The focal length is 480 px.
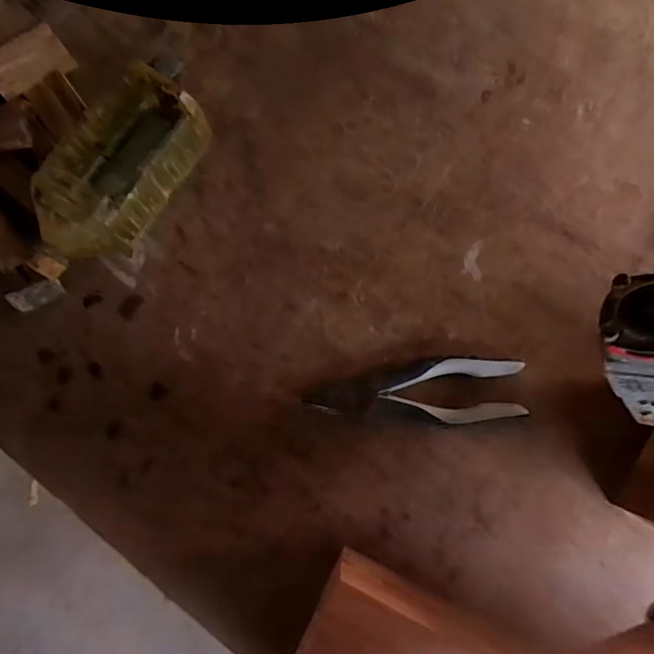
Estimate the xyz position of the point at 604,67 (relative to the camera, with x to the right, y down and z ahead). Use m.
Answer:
(0.274, -0.256, 0.475)

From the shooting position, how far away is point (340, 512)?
0.432m

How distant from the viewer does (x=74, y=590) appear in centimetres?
110.9

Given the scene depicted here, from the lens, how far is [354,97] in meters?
0.488

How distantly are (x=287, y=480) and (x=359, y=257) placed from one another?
8.71 inches

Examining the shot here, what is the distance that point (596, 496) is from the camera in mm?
426

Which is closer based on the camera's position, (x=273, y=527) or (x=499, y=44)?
(x=273, y=527)

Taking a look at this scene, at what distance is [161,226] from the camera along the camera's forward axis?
0.481 meters

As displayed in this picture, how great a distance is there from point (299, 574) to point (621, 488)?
295mm

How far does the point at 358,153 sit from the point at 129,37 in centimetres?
28.0

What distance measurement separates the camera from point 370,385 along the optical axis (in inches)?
17.47

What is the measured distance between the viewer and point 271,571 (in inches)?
17.11

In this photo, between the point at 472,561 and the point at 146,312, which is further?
the point at 146,312

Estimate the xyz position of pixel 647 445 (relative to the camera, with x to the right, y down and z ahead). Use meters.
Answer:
(0.282, 0.104, 0.423)

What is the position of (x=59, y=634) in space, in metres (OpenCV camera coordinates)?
(-0.610, 0.702, 1.099)

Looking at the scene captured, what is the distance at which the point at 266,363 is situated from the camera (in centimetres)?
46.0

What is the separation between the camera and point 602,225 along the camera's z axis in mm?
458

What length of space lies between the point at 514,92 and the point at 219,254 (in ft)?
1.101

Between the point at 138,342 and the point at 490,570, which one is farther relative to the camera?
the point at 138,342

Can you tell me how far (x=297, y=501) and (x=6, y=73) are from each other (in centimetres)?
50.6

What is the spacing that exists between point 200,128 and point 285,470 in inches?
12.87
